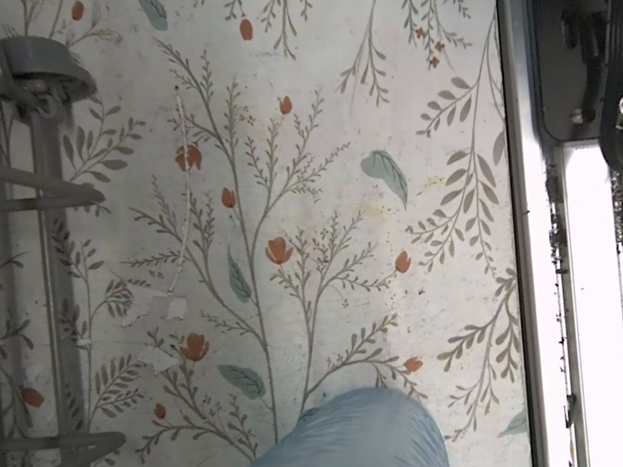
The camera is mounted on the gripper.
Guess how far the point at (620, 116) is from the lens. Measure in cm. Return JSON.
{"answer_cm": 18.3}
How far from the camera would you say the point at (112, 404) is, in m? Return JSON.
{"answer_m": 0.247}
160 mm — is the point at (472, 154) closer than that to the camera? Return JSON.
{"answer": false}
